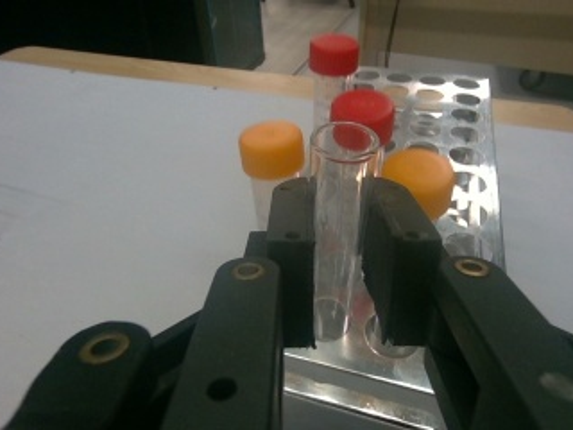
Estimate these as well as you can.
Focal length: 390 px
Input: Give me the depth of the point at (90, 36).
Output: 1.207 metres
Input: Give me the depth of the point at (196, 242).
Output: 0.270 metres
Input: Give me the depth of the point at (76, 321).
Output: 0.228 metres
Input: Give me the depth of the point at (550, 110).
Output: 0.429 metres
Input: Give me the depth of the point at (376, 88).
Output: 0.272 metres
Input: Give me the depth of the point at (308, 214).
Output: 0.087 metres
